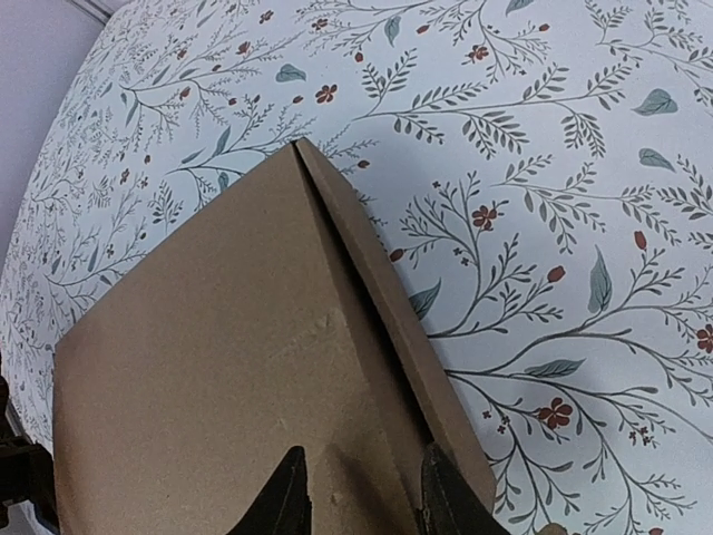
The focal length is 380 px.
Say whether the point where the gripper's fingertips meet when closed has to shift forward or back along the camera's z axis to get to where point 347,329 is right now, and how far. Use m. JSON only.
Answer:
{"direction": "forward", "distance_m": 0.028}

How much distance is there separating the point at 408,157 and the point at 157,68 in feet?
1.136

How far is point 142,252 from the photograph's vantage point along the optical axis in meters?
0.294

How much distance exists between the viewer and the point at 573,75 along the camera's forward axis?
0.601ft

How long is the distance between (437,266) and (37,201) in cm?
61.9

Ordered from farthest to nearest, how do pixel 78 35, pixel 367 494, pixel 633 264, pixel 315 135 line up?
pixel 78 35 > pixel 315 135 > pixel 633 264 > pixel 367 494

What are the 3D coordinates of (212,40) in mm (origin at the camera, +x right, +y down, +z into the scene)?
(-151, -233, 327)

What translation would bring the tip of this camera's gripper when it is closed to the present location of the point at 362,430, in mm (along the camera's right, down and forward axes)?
(0, -3, 13)

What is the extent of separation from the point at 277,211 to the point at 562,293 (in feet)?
0.454

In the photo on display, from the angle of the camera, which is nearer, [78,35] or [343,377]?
[343,377]

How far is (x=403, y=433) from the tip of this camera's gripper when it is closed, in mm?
22

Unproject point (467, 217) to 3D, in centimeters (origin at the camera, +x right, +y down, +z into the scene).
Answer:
(5.7, -2.5, 19.4)

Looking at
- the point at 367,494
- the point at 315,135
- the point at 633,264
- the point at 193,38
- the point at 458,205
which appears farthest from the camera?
the point at 193,38

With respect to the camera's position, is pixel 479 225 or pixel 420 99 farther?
pixel 420 99

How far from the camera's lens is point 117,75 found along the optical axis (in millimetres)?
412

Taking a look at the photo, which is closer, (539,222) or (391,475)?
(391,475)

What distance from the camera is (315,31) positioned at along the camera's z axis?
0.269 metres

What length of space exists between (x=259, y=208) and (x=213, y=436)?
3.80 inches

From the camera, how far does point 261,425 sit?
123mm

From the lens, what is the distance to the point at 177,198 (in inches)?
11.29

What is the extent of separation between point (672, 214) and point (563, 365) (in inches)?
3.90

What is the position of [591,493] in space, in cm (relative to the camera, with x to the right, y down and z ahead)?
(11.5, 11.2, 14.0)

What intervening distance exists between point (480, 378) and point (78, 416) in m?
0.248

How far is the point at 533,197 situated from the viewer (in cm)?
18.2

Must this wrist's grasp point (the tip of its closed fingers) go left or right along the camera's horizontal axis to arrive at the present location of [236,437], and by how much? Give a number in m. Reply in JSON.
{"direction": "left", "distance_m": 0.046}

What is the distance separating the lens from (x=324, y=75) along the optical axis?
9.96 inches

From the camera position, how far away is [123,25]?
47.0cm
